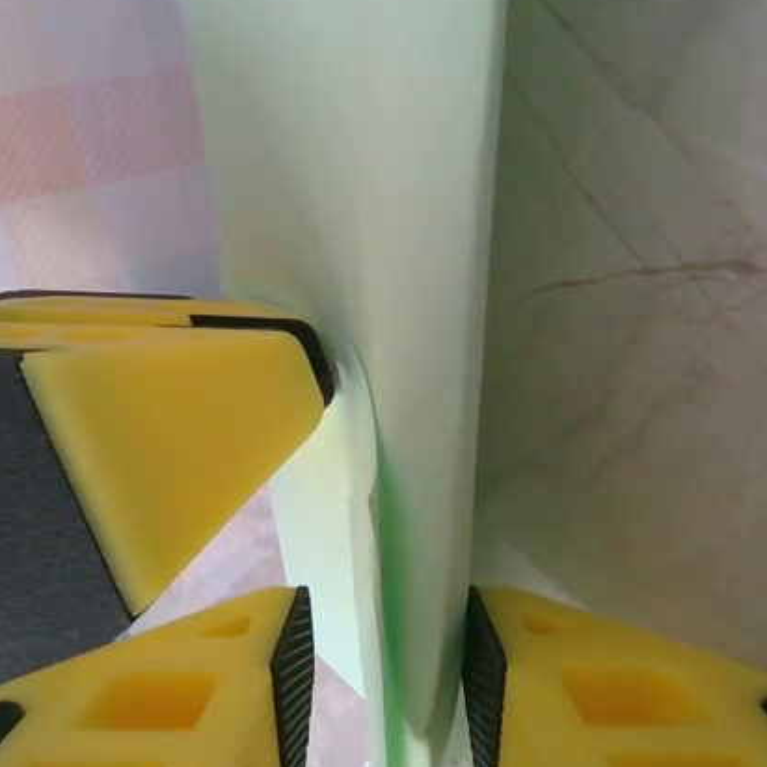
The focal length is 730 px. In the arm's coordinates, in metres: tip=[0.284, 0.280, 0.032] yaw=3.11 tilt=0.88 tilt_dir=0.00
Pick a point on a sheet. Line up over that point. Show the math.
Sheet: at (363, 121)
Where the gripper would land: (431, 592)
Gap right in the picture ≈ -0.023 m
Gap up in the picture ≈ 0.056 m
Picture right, in the arm's axes = (cos(yaw), sin(yaw)) = (cos(3.11), sin(3.11)) = (-1.000, 0.032)
Picture up, in the arm's axes = (-sin(yaw), cos(yaw)) = (-0.032, -1.000)
Move = gap right × picture right + gap up × picture up = -0.023 × (-1.000, 0.032) + 0.056 × (-0.032, -1.000) = (0.021, -0.057) m
New position = tip + move = (0.284, 0.280) + (0.021, -0.057) = (0.305, 0.223) m
Length of the move = √(0.021² + (-0.057)²) = 0.061 m
Already lined up (within 0.02 m)? 0.061 ≥ 0.02, so no
